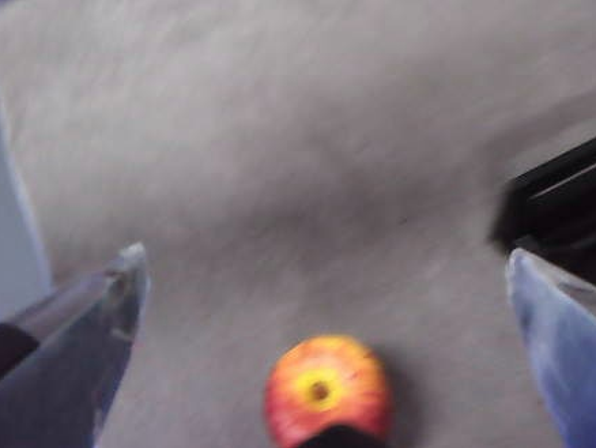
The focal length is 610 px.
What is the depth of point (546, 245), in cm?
40.3
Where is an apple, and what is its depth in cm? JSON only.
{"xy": [327, 381], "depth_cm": 32.4}
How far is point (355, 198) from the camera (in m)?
0.461
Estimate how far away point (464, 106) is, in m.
0.504
